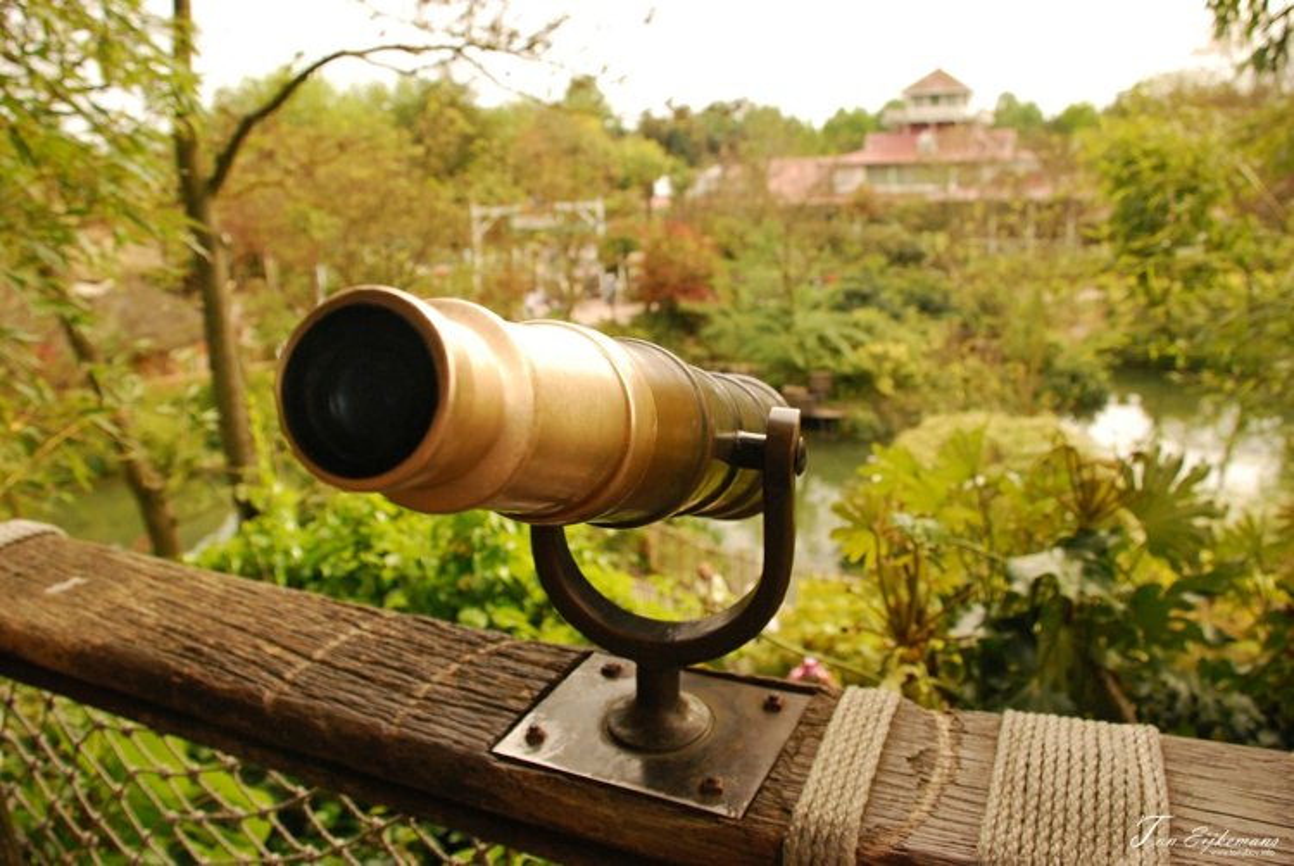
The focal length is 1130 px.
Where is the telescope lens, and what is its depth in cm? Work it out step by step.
Pixel: (359, 392)
Edge pixels: (342, 476), (375, 306)
Span in pixels = √((375 - 342)² + (476 - 306)²) = 173 px
Physical span ≈ 7.3 cm
Distance from the camera = focal length · physical span / span in pixels = 1130 · 7.3 / 173 = 47.7 cm
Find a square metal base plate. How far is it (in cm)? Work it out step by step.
Pixel: (659, 773)
Edge pixels: (508, 732), (784, 742)
Span in pixels = √((784 - 508)² + (742 - 732)²) = 276 px
Physical span ≈ 16.9 cm
Distance from the camera = focal length · physical span / span in pixels = 1130 · 16.9 / 276 = 69.2 cm
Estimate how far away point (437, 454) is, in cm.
45.2
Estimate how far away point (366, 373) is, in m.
0.474
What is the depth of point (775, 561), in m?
0.687
